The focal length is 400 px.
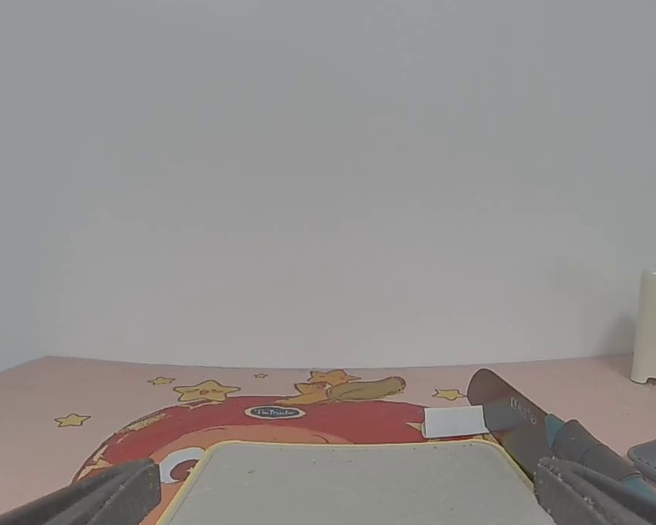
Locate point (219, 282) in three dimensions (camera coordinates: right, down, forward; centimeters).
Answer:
(-16.4, 3.1, 59.9)

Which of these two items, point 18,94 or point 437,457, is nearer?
point 437,457

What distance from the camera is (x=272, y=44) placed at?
0.595 meters

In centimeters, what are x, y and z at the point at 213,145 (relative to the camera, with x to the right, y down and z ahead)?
(-17.6, -18.2, 59.7)

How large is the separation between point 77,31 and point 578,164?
91.6 centimetres

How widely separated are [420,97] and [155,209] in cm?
45.3

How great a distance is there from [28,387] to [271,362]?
0.350 metres

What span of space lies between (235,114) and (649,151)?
0.742 meters

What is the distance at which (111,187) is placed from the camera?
1.953 feet

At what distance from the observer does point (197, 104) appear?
1.952ft

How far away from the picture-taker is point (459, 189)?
1.983ft

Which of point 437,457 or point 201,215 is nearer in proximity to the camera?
point 437,457

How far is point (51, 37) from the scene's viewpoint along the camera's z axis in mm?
591

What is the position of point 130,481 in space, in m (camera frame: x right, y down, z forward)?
(-0.048, 0.052, 0.082)

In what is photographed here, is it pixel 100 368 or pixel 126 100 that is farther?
pixel 126 100

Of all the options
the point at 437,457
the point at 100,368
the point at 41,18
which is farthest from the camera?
the point at 41,18

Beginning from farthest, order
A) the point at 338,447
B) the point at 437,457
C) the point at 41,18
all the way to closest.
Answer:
the point at 41,18, the point at 338,447, the point at 437,457

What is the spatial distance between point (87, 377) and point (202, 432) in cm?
26.3

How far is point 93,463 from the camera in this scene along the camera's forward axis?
28.3 centimetres

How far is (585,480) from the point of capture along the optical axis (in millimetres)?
77

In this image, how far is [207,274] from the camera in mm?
599

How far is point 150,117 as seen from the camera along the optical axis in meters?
0.594

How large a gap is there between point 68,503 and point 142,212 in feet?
1.955
